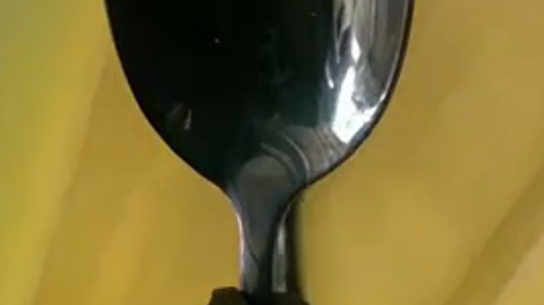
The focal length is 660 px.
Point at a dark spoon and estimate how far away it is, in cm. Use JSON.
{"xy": [254, 17], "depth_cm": 9.1}
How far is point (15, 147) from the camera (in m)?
0.14
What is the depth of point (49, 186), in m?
0.16
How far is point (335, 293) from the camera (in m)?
0.17
